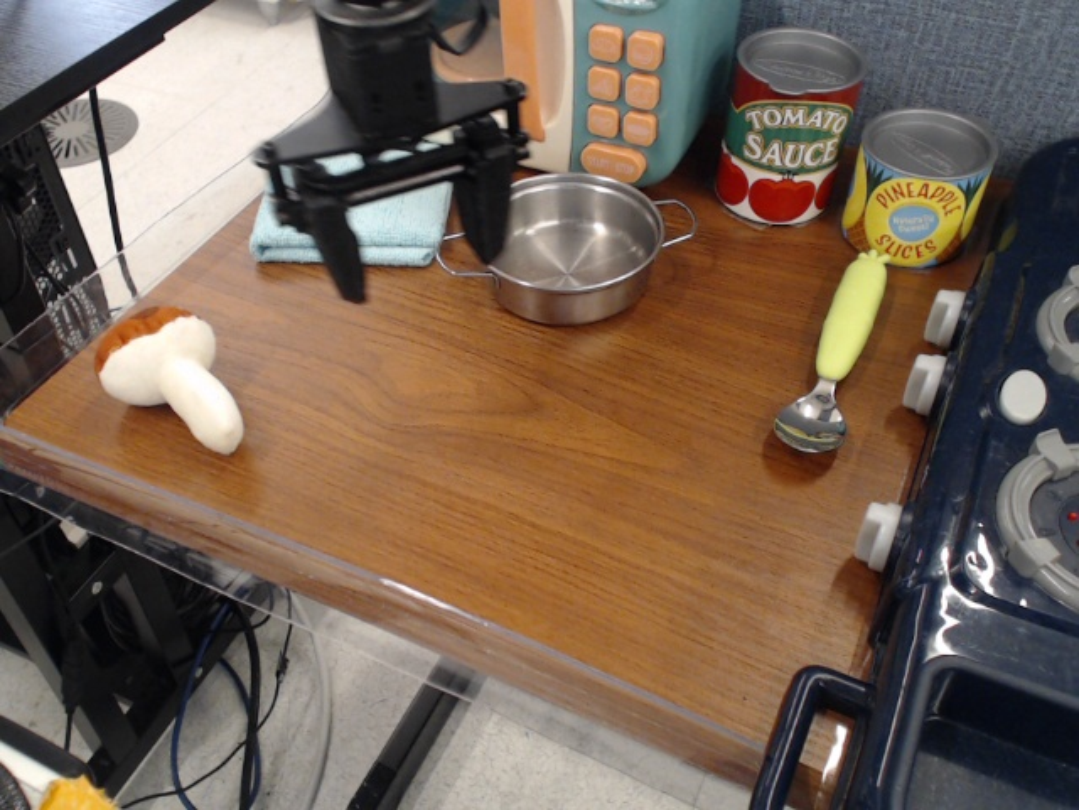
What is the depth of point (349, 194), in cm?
37.4
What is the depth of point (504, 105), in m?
0.376
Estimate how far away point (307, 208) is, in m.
0.361
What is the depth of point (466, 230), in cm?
42.6
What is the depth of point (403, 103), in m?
0.352
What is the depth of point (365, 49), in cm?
33.2
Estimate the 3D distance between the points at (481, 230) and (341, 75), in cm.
8.1
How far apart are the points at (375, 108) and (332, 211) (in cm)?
4.0
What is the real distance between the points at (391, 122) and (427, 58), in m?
0.025
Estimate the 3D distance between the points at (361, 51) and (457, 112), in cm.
4.8
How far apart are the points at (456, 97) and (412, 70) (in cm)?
3.5
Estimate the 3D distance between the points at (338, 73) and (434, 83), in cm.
3.7
